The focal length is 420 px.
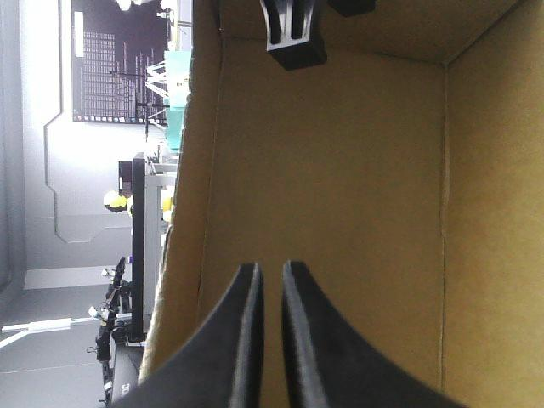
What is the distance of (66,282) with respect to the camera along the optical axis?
183.30 inches

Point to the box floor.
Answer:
(341, 171)

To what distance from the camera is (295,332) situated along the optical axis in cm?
8.5

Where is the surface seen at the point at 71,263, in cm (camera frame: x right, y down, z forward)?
(-215.7, 87.9, 465.0)

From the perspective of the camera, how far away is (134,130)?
4.71 metres

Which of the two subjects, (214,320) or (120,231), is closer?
(214,320)

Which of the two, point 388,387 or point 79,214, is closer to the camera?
point 388,387

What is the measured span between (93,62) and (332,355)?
497.9cm

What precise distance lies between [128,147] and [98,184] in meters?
0.53

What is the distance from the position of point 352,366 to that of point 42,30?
5.21 meters

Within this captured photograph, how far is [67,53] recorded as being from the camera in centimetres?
448.1

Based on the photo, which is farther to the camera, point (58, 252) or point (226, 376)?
point (58, 252)

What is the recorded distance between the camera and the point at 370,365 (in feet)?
0.23

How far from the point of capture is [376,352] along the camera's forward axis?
2.92 inches

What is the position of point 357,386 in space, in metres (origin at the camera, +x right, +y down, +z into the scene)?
(0.013, 0.030, 0.063)

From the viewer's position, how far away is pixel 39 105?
14.613 feet

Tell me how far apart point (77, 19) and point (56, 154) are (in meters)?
1.43

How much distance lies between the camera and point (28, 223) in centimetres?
450.6
